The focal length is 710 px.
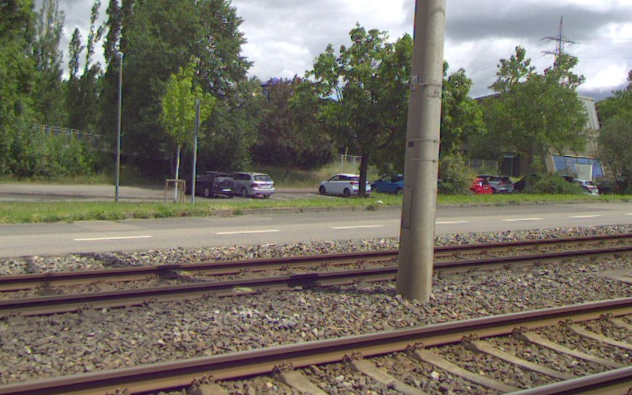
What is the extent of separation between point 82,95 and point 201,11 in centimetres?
2734

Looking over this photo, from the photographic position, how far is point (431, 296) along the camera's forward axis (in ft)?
24.4

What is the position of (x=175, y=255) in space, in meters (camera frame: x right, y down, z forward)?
(-1.87, 0.74, 9.40)

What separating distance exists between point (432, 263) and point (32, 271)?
4.87 meters

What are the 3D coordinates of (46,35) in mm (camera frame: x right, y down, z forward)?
(-28432, -16284, 72574)

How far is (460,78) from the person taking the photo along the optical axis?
30321 millimetres

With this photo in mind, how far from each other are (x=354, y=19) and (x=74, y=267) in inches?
981

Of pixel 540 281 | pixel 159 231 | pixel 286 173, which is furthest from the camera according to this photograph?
pixel 286 173

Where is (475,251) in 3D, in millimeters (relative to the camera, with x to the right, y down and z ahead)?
(2489, 806, 11563)

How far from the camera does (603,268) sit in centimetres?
986

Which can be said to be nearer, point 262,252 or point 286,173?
point 262,252

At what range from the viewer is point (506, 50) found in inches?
2312

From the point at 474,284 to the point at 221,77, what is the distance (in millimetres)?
40869

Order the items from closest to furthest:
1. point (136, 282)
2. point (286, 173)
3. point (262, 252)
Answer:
point (136, 282) < point (262, 252) < point (286, 173)

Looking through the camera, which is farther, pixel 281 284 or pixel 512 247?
pixel 512 247

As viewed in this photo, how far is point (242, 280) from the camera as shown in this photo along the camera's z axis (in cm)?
762

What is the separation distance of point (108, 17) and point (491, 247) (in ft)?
192

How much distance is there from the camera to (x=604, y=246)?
38.0 ft

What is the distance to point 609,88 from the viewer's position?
67.7 meters

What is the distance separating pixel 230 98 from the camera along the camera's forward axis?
4697cm

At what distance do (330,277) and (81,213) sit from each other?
11.2 m

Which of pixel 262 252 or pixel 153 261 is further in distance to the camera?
pixel 262 252

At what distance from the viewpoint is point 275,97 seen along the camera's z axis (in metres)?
51.6
